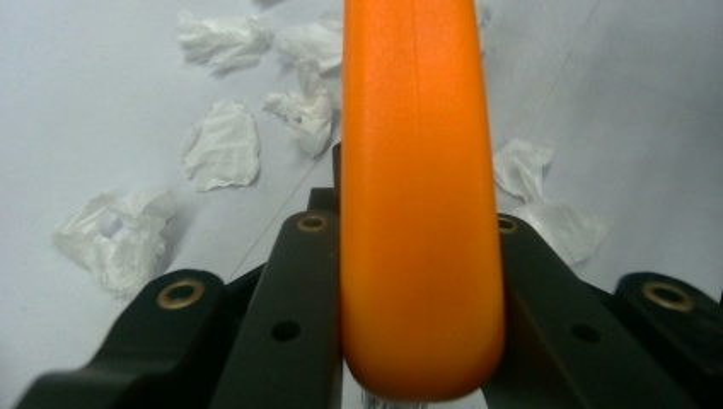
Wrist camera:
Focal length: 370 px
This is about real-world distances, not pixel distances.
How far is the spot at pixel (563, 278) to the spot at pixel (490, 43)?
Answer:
207 millimetres
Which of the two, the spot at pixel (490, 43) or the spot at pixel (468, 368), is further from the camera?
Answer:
The spot at pixel (490, 43)
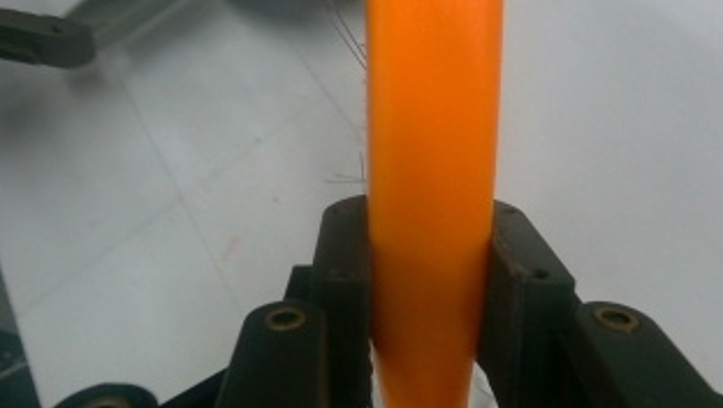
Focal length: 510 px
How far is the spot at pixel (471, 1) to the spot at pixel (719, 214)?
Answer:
170 millimetres
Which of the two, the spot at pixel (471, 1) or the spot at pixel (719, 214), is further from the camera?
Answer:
The spot at pixel (719, 214)
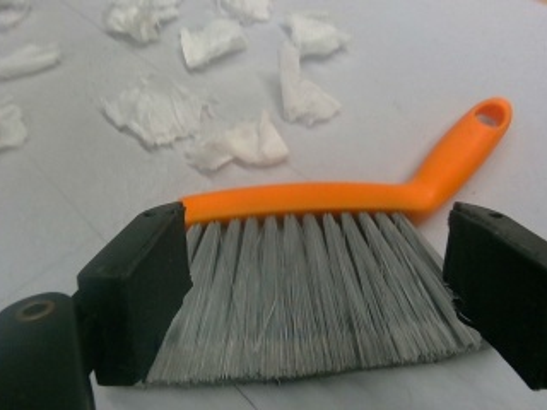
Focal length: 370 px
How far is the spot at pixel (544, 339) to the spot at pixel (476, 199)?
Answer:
136 millimetres
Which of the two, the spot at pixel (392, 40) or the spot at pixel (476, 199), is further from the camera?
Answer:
The spot at pixel (392, 40)
